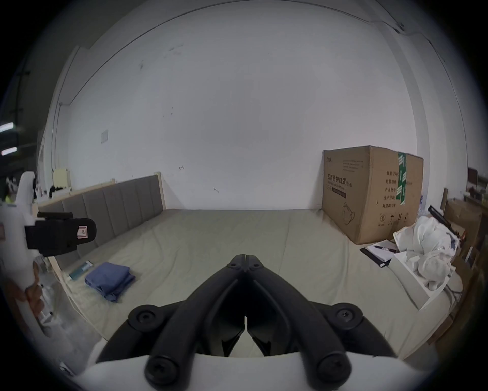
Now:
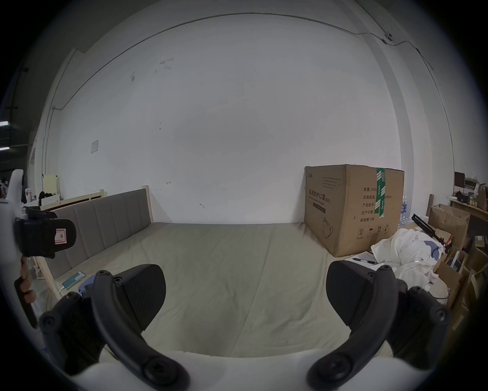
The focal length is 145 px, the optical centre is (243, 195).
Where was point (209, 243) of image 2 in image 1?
[224, 229]
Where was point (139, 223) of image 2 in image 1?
[151, 210]
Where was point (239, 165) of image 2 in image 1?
[255, 148]
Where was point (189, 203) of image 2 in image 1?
[203, 188]
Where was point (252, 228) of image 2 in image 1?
[269, 214]
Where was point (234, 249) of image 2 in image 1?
[251, 234]
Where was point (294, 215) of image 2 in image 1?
[312, 201]
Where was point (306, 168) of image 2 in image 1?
[324, 152]
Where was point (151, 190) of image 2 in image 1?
[164, 176]
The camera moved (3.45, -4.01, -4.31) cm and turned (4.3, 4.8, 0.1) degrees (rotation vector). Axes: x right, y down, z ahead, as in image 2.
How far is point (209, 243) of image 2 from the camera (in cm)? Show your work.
Same point in image 1: (224, 229)
Lens distortion: small
Without the rotation = (224, 229) rotated by (-4.3, -4.8, -0.1) degrees = (211, 241)
Parallax in x = 211 − 209 = 2 px, too small to triangulate
Depth by eye ≈ 88.3 cm
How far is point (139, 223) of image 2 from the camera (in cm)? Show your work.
Same point in image 1: (151, 210)
Lens distortion: too large to triangulate
Depth by eye ≈ 109.1 cm
